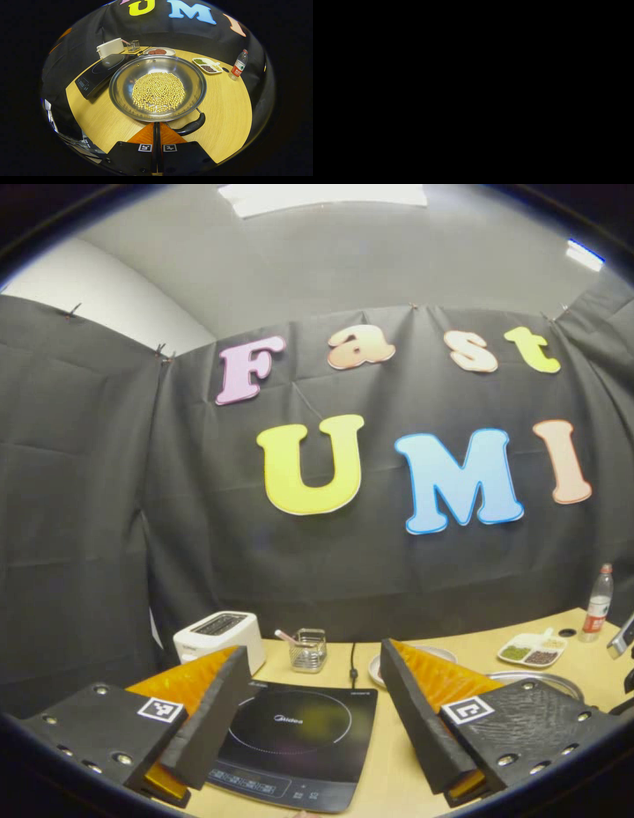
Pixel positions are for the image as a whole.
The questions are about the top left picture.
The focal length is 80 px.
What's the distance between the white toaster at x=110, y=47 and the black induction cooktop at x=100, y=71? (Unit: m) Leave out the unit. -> 0.326
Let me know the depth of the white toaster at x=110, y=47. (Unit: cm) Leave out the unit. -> 44.3
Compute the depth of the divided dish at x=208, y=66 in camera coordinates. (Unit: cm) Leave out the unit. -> 34.9
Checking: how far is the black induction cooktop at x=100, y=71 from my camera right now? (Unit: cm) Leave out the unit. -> 29.4
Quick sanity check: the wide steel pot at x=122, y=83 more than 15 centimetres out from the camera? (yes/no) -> Yes
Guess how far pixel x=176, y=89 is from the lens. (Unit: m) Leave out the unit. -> 0.239
